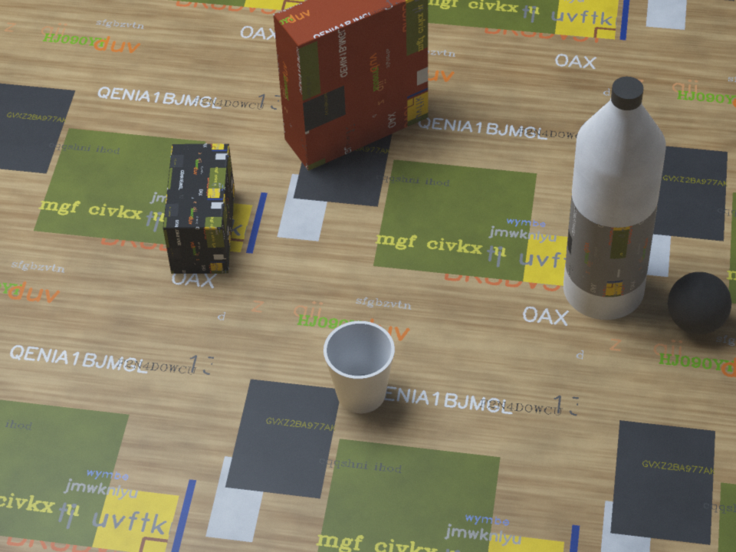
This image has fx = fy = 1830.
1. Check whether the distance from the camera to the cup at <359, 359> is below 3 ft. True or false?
false
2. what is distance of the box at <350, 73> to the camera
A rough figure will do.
about 7 ft
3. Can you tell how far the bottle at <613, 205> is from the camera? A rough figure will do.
about 6 ft
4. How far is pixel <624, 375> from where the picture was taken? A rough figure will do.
about 6 ft
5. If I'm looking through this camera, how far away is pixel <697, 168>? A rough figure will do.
about 7 ft
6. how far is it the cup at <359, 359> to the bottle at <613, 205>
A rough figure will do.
about 1 ft
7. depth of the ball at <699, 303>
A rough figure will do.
about 6 ft
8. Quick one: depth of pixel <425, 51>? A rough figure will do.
about 7 ft
